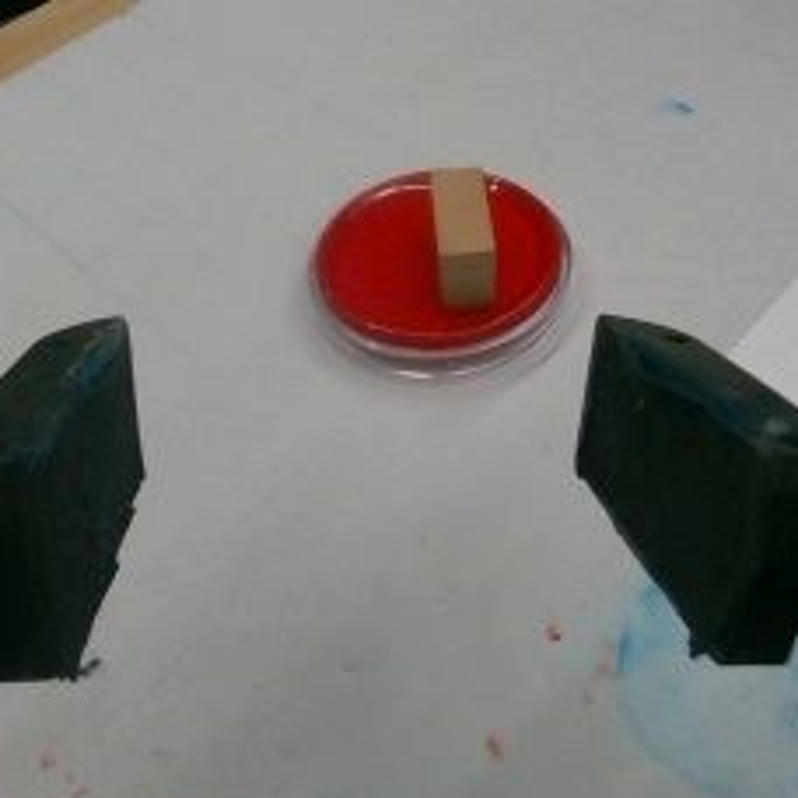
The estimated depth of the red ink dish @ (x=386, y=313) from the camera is 8.9in.
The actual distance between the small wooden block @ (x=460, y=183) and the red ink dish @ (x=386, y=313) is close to 1.7in.
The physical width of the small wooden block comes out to 0.6in.
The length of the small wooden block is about 1.6in.
